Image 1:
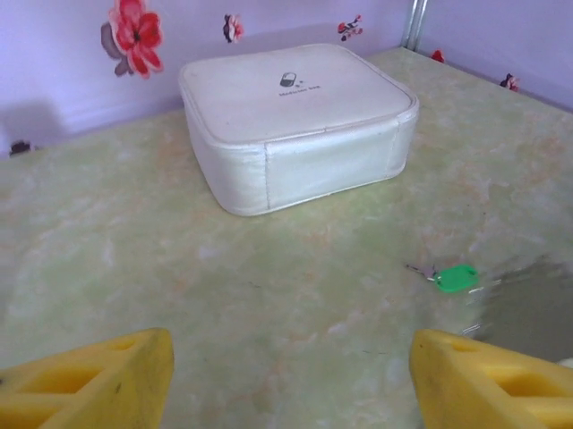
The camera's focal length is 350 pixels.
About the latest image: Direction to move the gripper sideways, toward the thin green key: right.
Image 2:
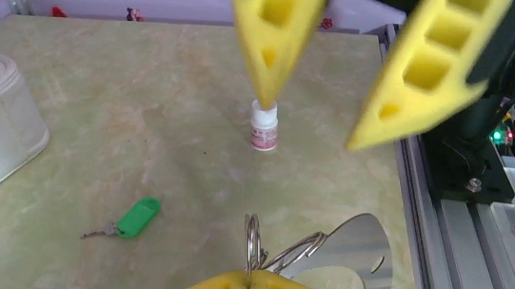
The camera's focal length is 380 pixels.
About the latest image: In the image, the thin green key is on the left.
